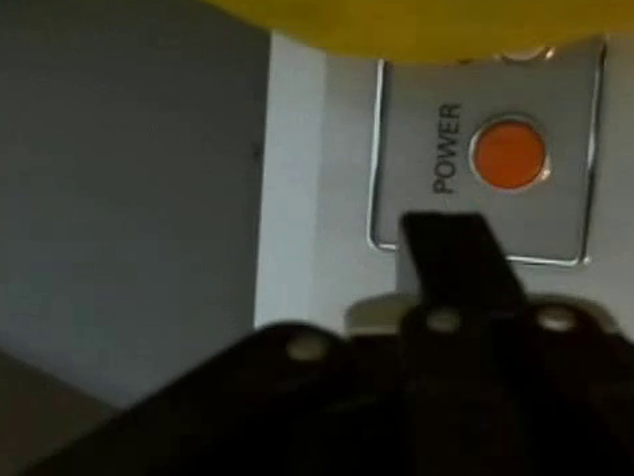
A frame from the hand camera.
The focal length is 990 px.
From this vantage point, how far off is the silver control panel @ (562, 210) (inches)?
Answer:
about 8.6 inches
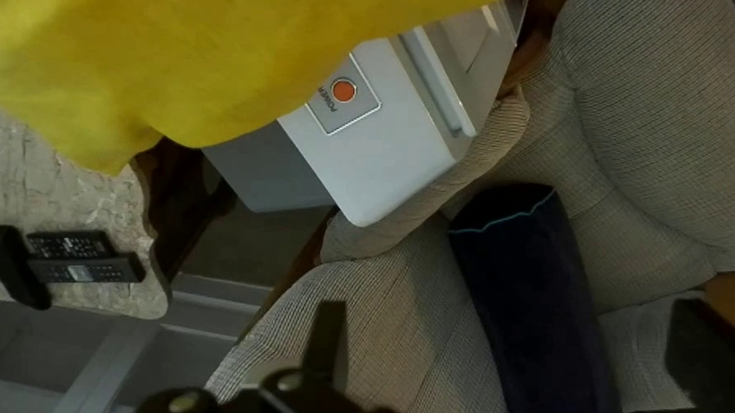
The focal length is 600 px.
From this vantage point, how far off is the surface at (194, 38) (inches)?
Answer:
about 11.8 inches
